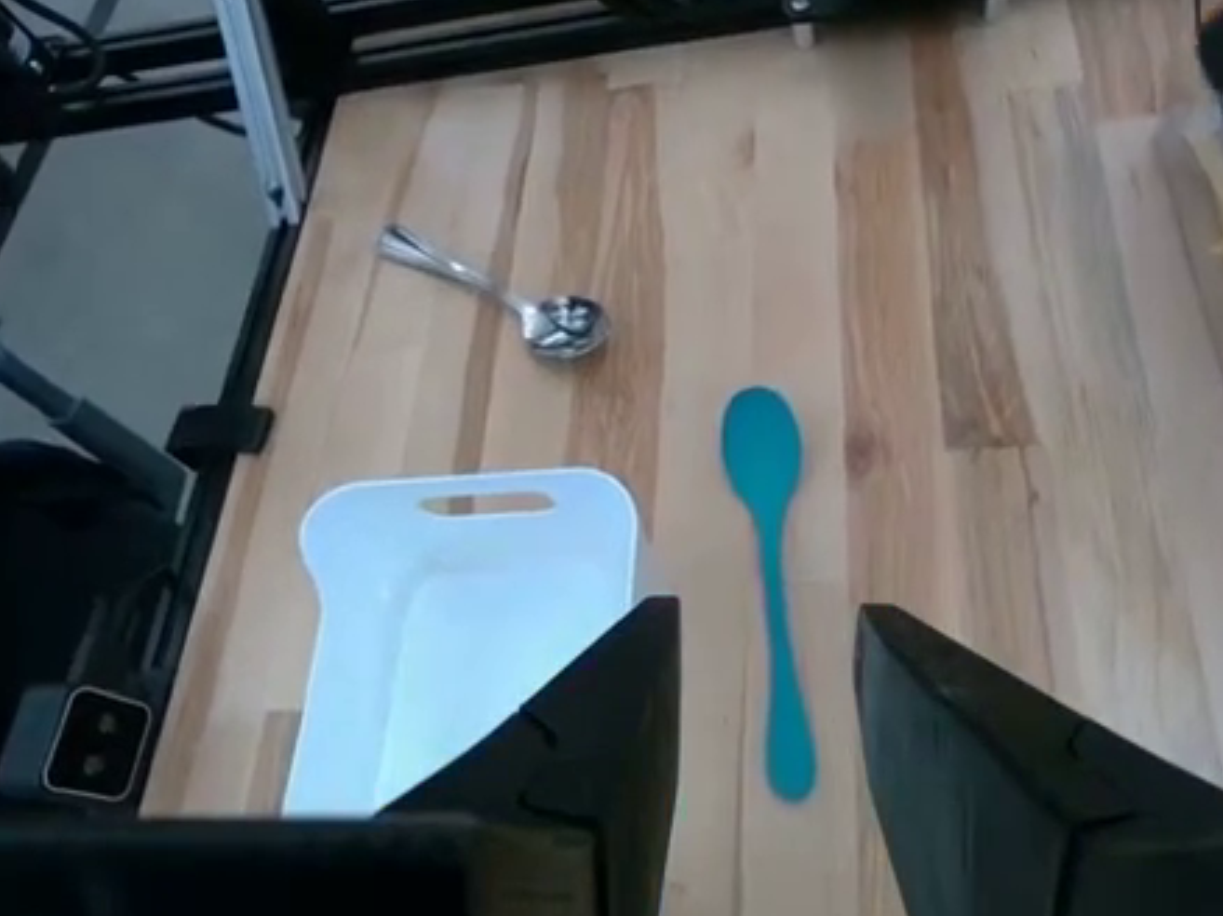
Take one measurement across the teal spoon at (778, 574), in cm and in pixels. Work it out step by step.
Real size ≈ 17.9 cm
Edge pixels: (753, 386), (809, 796)
Size in the image = sqrt((809 - 753)^2 + (796 - 386)^2) = 414 px
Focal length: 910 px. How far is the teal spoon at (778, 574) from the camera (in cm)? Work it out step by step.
Distance = focal length * real size / size in the image = 910 * 17.9 / 414 = 39.3 cm
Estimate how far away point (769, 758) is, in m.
0.361
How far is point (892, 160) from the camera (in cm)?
48.1
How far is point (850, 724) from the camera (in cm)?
36.1
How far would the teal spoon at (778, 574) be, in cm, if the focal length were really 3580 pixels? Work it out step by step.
Distance = focal length * real size / size in the image = 3580 * 17.9 / 414 = 154.8 cm
